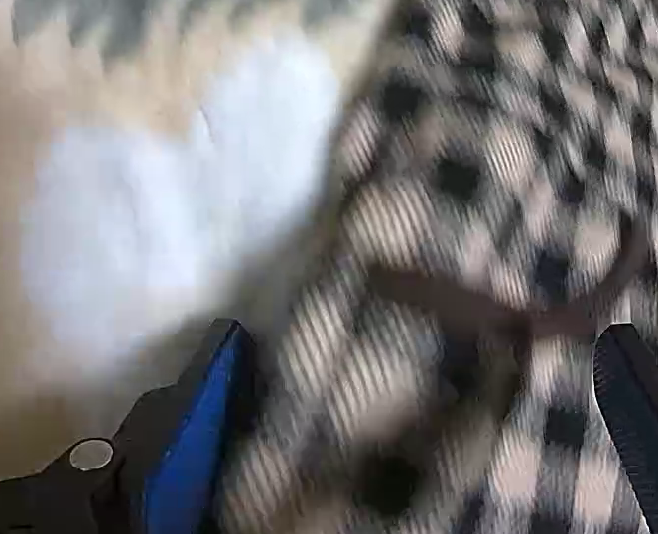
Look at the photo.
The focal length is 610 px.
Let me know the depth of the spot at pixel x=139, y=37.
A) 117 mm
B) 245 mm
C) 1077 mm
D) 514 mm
A) 117 mm
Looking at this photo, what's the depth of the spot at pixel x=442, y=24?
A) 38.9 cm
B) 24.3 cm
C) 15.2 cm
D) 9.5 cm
C) 15.2 cm
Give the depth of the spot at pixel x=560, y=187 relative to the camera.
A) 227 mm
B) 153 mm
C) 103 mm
B) 153 mm
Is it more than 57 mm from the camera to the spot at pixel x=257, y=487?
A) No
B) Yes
B) Yes
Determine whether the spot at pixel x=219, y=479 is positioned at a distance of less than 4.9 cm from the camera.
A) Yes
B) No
B) No
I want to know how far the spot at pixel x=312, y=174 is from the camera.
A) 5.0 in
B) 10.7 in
A) 5.0 in
